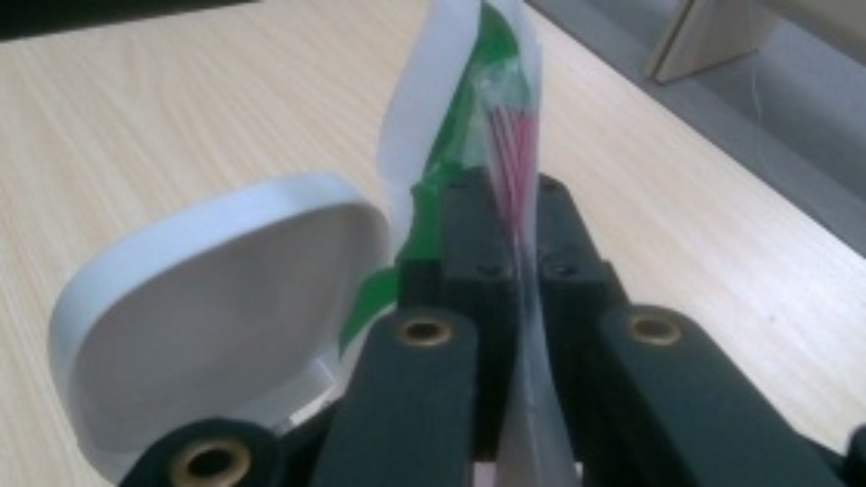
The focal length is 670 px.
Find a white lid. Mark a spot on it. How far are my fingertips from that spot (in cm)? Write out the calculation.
Where the fingertips would meet: at (486, 214), depth ≈ 11.2 cm
White lid: at (201, 312), depth ≈ 13.5 cm
Forward = object depth - fingertip depth = 13.5 - 11.2 = 2.3 cm
Right of the fingertips ≈ -5.6 cm
Down from the fingertips ≈ 2.1 cm
Distance = √(forward² + right² + down²) = √(2.3² + (-5.6)² + 2.1²) = 6.4 cm
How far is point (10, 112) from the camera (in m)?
0.378
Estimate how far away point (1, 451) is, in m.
0.252
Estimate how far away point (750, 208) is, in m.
0.463
